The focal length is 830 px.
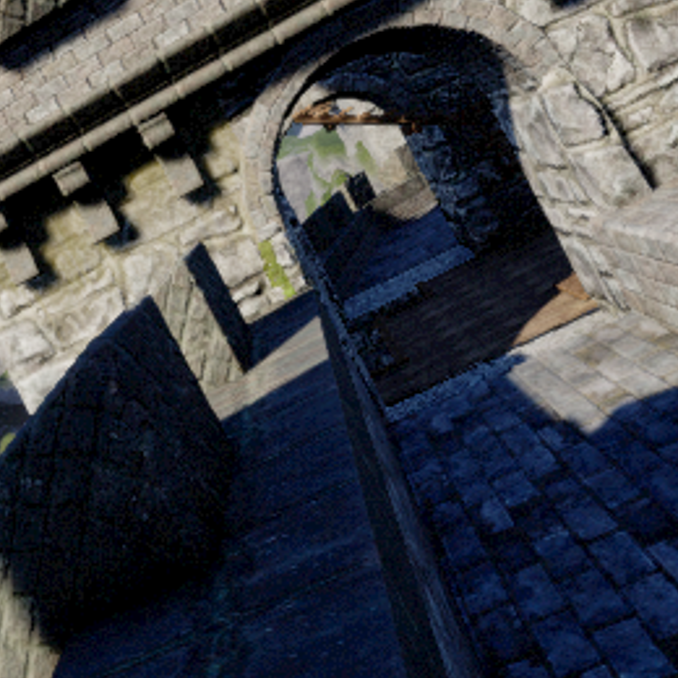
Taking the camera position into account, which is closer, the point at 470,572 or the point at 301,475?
the point at 301,475

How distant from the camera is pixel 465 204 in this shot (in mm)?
16507

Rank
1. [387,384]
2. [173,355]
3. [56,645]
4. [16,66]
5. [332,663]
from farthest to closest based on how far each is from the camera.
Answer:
1. [387,384]
2. [16,66]
3. [173,355]
4. [56,645]
5. [332,663]

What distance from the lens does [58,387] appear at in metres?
3.14

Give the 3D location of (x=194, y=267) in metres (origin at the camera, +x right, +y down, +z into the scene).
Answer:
(-1.12, -0.55, 6.18)

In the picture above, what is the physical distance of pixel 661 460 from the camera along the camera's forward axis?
630 centimetres

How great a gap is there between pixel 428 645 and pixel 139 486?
1153 mm

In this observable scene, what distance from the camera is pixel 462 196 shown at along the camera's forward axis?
16.5 m

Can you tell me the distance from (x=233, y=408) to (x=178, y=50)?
158 inches

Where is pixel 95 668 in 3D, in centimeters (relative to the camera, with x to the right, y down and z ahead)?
(-88, 116, 294)

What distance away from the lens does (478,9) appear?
828 centimetres

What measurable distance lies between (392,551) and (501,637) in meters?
2.19

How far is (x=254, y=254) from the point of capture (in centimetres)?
868

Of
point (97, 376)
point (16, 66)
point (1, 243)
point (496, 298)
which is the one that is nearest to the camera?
point (97, 376)

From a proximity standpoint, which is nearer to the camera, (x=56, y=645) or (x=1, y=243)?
(x=56, y=645)

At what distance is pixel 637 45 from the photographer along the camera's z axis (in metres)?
8.54

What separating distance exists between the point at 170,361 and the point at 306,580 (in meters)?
1.57

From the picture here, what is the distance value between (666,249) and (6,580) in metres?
5.82

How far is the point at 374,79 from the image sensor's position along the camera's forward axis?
52.6 feet

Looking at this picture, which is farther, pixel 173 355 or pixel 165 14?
pixel 165 14

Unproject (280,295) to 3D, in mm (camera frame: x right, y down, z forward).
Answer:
(-665, -467, 8644)

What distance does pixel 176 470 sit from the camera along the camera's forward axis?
11.0 feet

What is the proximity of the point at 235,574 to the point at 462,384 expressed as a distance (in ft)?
25.7
